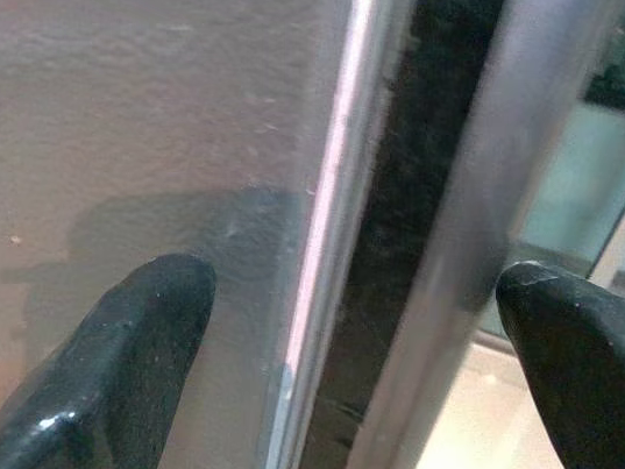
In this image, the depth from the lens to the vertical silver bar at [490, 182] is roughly 3.3 inches.
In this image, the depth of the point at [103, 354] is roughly 2.5 inches.
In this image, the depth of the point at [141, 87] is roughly 3.6 inches.
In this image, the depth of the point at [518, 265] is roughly 3.9 inches.
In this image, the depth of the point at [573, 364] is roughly 3.0 inches.
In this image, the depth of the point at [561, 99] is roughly 3.0 inches.
